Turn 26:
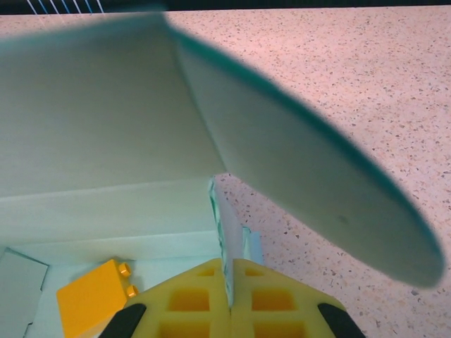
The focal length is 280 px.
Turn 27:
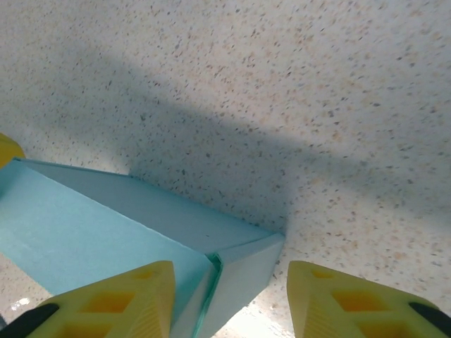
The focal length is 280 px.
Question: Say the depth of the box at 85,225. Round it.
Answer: 13 centimeters.

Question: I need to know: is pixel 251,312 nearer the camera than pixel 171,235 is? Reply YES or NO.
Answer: NO.

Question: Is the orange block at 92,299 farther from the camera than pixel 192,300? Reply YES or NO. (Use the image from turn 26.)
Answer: YES.

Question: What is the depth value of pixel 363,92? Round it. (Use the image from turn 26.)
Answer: 27 centimeters.

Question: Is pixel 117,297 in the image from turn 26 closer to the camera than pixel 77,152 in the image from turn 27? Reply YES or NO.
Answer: YES.

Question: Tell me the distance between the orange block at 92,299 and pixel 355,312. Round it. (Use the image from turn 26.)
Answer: 16 centimeters.

